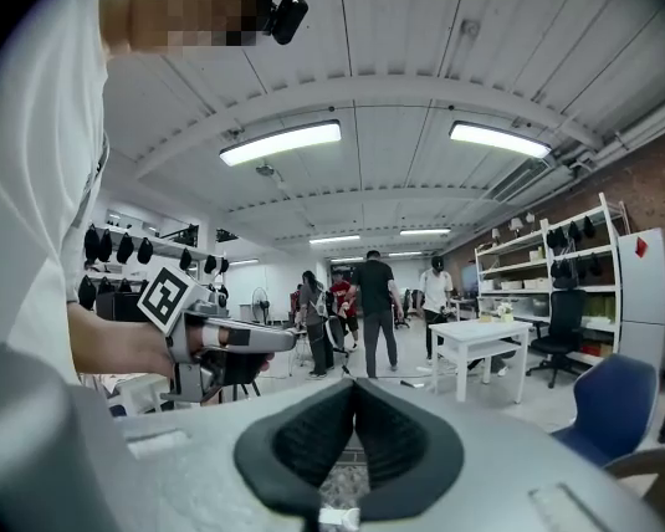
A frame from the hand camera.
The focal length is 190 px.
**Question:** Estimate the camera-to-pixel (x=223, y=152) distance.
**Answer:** Roughly 1.56 m.

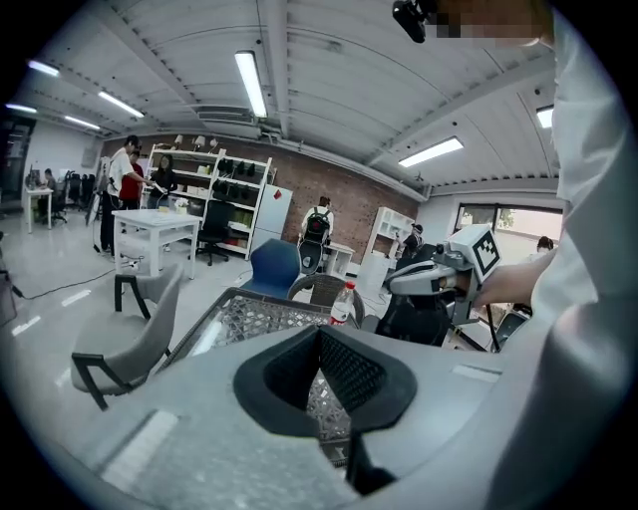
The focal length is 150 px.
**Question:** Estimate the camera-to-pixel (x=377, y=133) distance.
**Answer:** Roughly 2.13 m.

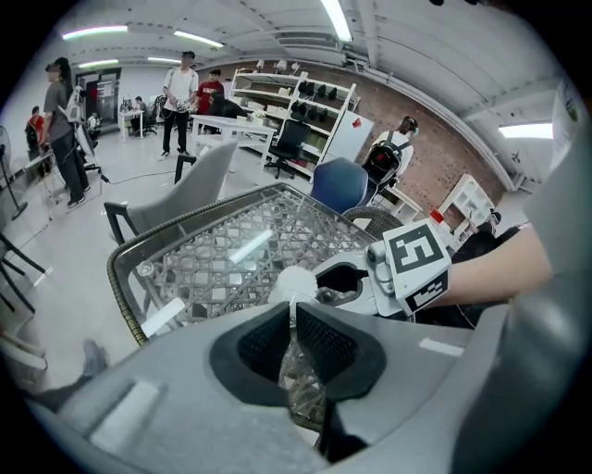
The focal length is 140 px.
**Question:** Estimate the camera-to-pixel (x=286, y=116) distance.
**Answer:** Roughly 2.24 m.

